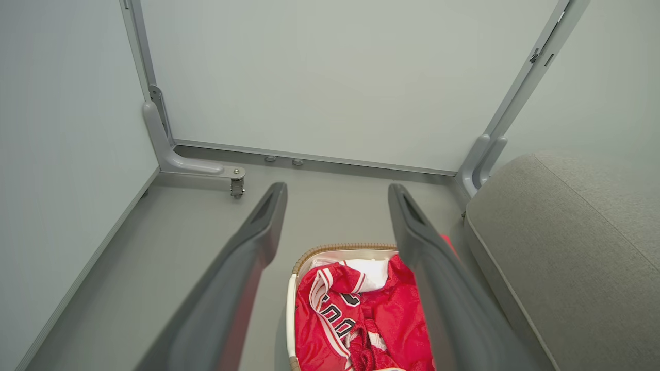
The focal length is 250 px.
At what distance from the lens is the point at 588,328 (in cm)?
36.5

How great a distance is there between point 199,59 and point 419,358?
0.800 meters

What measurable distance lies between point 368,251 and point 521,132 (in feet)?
2.299

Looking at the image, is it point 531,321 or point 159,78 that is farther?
point 159,78

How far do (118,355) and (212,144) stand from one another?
565mm

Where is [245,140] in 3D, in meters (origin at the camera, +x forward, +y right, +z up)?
(0.760, -0.265, 0.167)

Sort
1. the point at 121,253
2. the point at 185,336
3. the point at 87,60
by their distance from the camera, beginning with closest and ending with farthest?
the point at 185,336 < the point at 87,60 < the point at 121,253

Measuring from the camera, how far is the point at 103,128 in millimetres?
433

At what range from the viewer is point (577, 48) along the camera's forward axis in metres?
0.629

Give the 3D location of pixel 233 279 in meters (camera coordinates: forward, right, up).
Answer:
(0.068, -0.027, -0.023)

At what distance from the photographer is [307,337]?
381mm

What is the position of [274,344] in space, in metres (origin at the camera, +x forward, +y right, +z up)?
(0.468, -0.110, -0.288)

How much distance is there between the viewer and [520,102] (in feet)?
2.397

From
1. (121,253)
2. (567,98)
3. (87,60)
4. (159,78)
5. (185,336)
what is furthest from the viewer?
(567,98)

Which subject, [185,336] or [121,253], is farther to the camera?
[121,253]

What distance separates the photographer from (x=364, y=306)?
0.457 metres

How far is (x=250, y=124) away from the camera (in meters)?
0.727

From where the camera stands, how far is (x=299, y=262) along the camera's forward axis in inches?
17.07

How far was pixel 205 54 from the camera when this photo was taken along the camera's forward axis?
60.1 centimetres

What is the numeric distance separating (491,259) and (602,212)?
227 millimetres

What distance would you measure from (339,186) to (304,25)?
1.530ft

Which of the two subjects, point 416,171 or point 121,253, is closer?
point 121,253

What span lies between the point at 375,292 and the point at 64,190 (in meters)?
0.544
